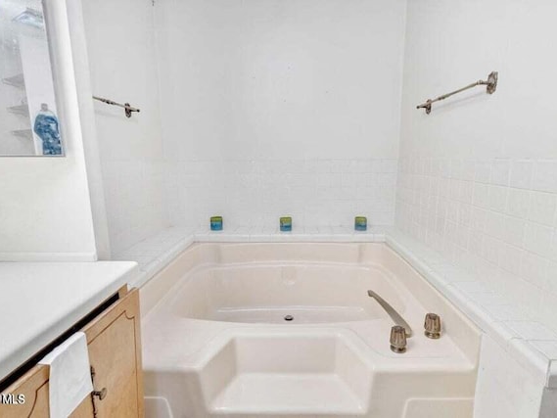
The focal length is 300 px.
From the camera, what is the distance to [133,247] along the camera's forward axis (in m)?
1.66

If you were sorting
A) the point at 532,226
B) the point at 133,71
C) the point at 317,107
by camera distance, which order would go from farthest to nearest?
1. the point at 317,107
2. the point at 133,71
3. the point at 532,226

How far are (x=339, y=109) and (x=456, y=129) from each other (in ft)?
2.89

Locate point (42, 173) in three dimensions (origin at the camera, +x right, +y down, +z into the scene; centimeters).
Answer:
(-68, -10, 90)

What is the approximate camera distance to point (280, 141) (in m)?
2.11

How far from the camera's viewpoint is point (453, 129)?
135 centimetres

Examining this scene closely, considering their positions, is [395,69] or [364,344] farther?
[395,69]

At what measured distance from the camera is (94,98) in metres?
1.34

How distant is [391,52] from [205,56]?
1.23 m

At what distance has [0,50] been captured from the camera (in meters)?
0.88

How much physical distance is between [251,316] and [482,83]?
1640 mm

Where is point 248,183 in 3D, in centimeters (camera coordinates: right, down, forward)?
(-21, -18, 216)

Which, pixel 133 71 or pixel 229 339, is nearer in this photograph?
pixel 229 339

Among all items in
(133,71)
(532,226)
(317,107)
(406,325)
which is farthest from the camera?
(317,107)

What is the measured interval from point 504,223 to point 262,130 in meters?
1.51

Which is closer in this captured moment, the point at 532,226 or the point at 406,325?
the point at 532,226

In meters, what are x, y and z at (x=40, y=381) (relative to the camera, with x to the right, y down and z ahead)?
(-0.39, 0.28, 0.51)

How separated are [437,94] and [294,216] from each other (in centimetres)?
115

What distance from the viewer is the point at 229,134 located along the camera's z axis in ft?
6.94

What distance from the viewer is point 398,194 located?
205cm

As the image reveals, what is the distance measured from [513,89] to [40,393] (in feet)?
4.71

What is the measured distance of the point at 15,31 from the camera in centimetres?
87

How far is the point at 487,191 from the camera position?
1.11m
